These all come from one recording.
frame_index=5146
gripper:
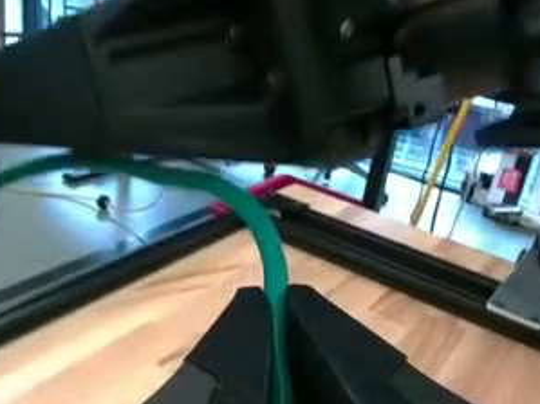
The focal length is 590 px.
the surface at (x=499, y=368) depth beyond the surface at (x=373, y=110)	403 millimeters
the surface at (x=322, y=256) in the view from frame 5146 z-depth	667 millimeters
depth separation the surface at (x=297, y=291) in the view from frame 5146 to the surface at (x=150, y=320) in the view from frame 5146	406 millimeters
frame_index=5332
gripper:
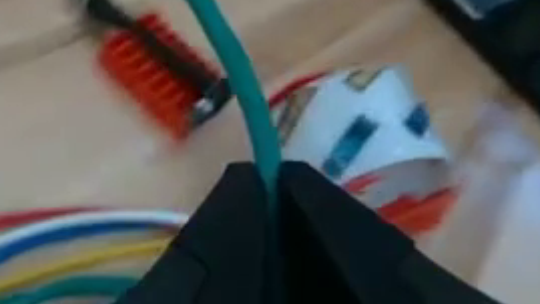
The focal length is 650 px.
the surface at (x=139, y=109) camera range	335 millimeters
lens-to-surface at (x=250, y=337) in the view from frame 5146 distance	79 millimeters
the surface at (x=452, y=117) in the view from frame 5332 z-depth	501 millimeters
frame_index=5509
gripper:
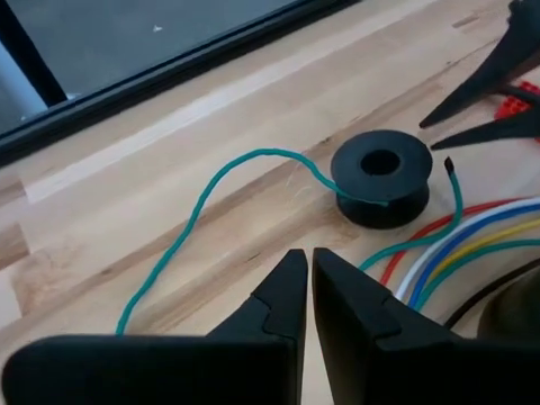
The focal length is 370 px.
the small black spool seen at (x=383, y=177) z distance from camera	244 millimeters
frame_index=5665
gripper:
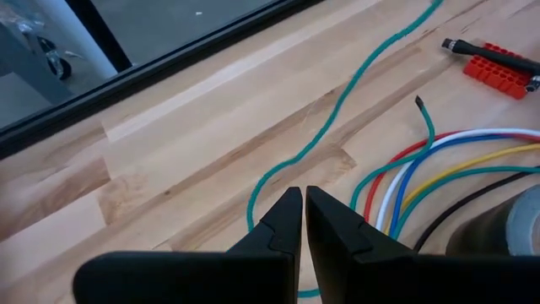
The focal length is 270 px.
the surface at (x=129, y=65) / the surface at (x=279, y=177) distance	1421 millimeters
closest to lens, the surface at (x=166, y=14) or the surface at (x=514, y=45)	the surface at (x=514, y=45)
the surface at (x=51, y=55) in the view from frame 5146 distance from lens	112 millimeters
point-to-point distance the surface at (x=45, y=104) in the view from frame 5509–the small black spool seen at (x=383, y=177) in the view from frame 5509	1426 millimeters
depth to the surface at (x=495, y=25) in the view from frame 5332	576 millimeters
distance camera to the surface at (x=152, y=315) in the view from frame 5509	240 millimeters
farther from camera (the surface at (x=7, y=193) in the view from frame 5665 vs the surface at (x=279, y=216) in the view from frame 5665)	the surface at (x=7, y=193) in the view from frame 5665
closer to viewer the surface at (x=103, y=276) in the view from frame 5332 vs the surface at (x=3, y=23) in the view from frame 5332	the surface at (x=103, y=276) in the view from frame 5332
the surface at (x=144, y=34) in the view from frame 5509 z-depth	1781 millimeters
